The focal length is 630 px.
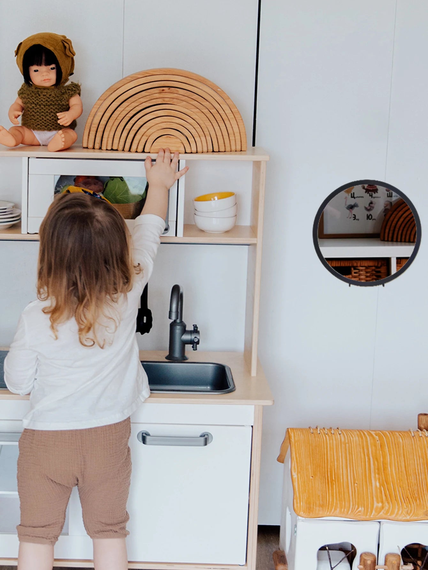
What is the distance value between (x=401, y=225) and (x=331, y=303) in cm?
39

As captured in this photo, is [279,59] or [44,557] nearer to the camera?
[44,557]

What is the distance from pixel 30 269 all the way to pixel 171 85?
33.5 inches

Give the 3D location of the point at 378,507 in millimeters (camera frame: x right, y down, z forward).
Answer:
(513, 695, 1962)

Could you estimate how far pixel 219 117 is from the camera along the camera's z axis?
2.02 m

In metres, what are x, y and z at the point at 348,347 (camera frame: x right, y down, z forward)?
(0.51, 0.24, 2.40)

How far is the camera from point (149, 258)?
1839mm

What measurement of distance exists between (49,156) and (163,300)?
0.69 m

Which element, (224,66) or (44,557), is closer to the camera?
(44,557)

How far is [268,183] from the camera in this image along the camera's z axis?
2293 millimetres

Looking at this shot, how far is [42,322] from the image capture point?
5.28 feet

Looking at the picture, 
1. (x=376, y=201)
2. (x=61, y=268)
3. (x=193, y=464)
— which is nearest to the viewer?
(x=61, y=268)

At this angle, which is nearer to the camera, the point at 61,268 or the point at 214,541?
the point at 61,268

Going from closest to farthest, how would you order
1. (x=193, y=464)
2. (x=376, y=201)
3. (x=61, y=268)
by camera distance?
(x=61, y=268) < (x=193, y=464) < (x=376, y=201)

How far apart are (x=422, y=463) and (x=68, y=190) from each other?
143cm

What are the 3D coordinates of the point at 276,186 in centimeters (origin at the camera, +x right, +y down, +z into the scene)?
(23, -36, 229)

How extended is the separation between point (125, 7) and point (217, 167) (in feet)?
2.06

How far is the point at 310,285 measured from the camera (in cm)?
236

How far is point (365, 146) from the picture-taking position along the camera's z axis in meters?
2.28

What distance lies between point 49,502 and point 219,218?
997 millimetres

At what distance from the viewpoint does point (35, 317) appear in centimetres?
161

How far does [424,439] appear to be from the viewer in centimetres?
209

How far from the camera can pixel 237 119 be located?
2.02 meters
